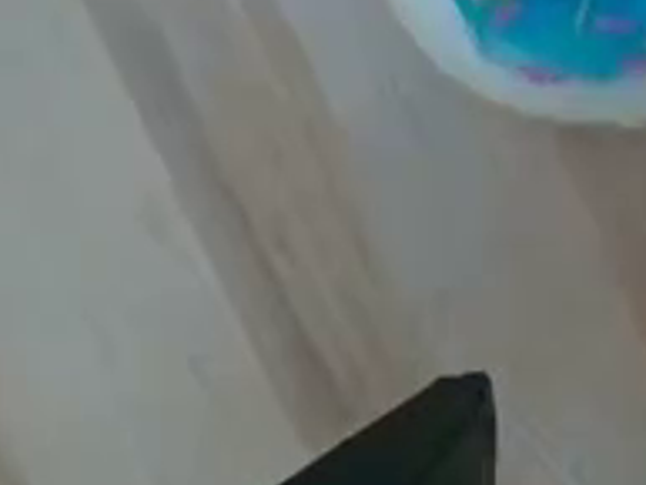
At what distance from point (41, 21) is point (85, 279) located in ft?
0.112

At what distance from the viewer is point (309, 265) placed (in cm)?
14.8

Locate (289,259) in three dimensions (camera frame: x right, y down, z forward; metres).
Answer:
(-0.004, 0.002, 0.148)

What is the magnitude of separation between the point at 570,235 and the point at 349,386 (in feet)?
0.117

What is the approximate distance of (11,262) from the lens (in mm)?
160

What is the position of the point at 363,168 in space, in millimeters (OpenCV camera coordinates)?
(6, -10, 144)

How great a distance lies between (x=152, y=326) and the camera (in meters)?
0.155

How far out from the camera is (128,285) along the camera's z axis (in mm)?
156

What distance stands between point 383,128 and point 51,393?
0.058 meters

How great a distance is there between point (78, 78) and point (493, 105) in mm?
55

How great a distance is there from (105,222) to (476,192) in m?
0.050

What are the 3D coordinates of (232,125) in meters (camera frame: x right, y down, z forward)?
(-0.011, -0.015, 0.149)

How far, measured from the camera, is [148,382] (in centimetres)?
15.6

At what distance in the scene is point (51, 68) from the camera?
0.155m

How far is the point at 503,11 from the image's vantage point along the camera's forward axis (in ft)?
0.387

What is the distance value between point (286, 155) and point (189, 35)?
2.0 centimetres

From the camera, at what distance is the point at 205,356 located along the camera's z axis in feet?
0.504

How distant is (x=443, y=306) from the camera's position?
0.470 ft
